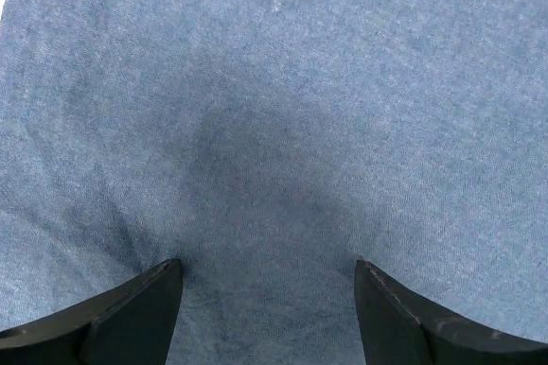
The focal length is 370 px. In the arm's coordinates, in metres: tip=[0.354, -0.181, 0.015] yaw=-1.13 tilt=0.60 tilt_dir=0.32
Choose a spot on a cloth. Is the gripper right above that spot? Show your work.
Cloth: at (266, 141)
Where the gripper would land: (266, 267)
Error right in the picture ≈ 0.000 m
Error up in the picture ≈ 0.050 m
Picture right, in the arm's axes = (cos(yaw), sin(yaw)) = (cos(-1.13), sin(-1.13)) = (0.427, -0.904)
Picture up, in the arm's axes = (-sin(yaw), cos(yaw)) = (0.904, 0.427)
Move = error right × picture right + error up × picture up = 0.000 × (0.427, -0.904) + 0.050 × (0.904, 0.427) = (0.045, 0.021) m
New position = tip + move = (0.354, -0.181) + (0.045, 0.021) = (0.399, -0.160) m
Length of the move = √(0.045² + 0.021²) = 0.050 m
Lined up (within 0.02 m)? 0.050 ≥ 0.02, so no
